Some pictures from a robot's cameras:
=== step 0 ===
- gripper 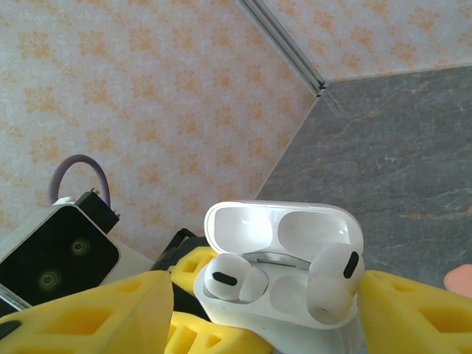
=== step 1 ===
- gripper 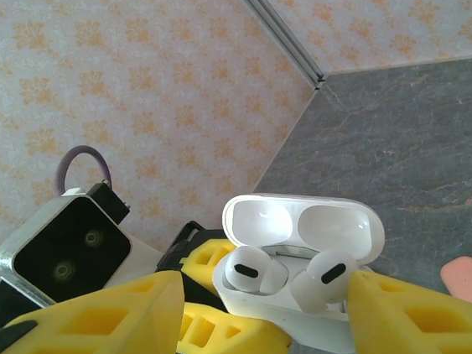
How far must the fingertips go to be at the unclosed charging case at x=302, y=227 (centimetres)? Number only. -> 2.8
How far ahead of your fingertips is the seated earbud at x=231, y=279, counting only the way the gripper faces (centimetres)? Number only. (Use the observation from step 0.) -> 1.4
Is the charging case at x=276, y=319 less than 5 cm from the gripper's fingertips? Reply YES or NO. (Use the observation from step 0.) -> YES.
